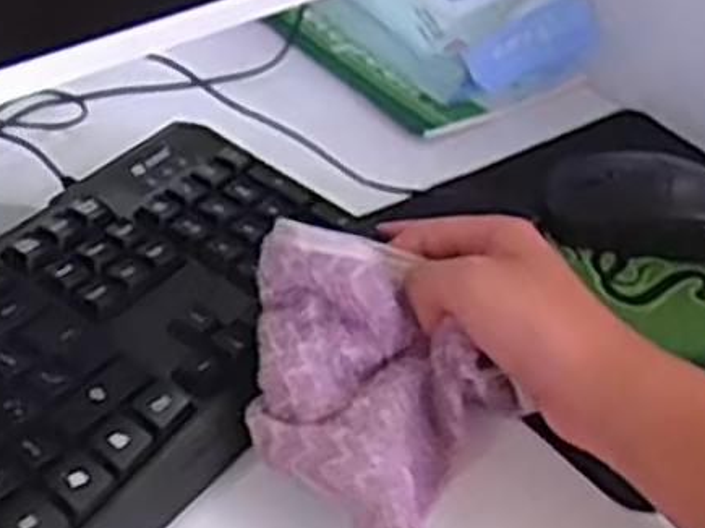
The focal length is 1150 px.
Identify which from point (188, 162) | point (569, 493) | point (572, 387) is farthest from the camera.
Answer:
point (188, 162)

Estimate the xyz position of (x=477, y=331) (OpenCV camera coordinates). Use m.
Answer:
(0.049, 0.027, 0.457)

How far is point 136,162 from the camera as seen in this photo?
22.03 inches

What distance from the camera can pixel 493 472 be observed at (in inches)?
19.85

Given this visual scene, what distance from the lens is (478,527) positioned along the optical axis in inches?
19.62

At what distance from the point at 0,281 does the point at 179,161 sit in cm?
12.1

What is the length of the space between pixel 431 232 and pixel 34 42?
0.42m

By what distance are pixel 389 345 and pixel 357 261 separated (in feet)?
0.12

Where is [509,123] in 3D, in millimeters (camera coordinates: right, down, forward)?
(91, -82, 681)

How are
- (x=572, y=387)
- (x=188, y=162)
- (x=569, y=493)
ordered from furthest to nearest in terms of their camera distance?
(x=188, y=162)
(x=569, y=493)
(x=572, y=387)

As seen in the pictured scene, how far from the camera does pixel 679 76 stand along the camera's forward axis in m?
0.71

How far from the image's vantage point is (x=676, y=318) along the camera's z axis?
1.899 feet

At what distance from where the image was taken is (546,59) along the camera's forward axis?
0.69 m

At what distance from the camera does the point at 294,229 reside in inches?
18.22

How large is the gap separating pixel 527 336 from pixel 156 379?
0.15 meters

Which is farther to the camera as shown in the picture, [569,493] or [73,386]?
[569,493]

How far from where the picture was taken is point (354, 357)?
0.47 meters

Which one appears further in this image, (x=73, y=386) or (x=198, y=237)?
(x=198, y=237)

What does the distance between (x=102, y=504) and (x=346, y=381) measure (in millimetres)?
113

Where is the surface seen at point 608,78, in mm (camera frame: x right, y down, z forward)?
(161, -117, 739)

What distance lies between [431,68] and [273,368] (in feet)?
0.92

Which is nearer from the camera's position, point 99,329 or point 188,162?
point 99,329

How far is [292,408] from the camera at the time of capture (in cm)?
44.3
